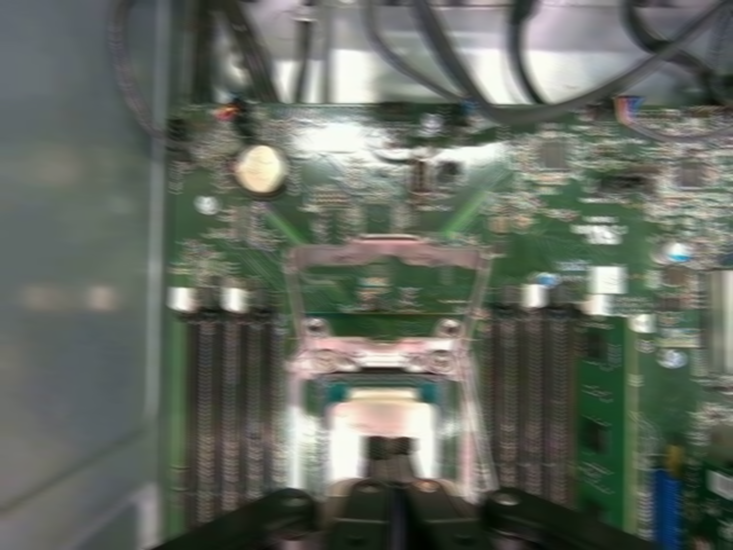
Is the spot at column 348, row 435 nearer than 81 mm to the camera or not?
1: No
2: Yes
1
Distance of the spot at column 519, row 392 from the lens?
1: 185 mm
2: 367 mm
1
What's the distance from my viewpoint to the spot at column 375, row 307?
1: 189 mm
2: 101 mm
1
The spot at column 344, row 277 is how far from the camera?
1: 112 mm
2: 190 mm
2
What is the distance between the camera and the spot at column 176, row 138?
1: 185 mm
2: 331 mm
1
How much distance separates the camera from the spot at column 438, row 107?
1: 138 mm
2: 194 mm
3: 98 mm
2
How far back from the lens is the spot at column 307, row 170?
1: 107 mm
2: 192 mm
2
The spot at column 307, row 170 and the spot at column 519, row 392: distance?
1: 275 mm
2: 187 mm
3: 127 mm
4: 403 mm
3
